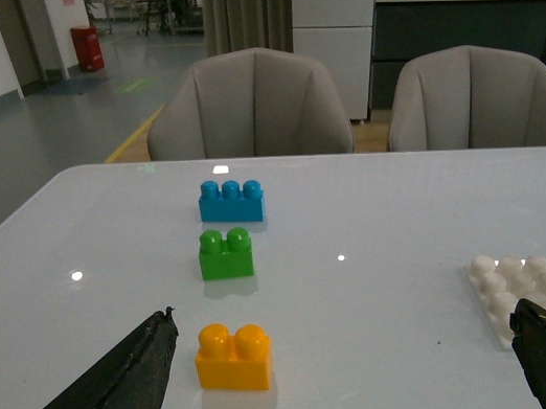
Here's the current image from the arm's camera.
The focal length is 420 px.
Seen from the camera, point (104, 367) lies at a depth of 7.9 centimetres.
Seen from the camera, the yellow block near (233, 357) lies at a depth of 36.6 centimetres.
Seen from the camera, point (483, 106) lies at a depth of 96.2 centimetres.
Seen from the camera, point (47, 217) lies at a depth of 71.2 centimetres.
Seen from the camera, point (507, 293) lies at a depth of 43.5 centimetres.
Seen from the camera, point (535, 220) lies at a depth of 61.6 centimetres.
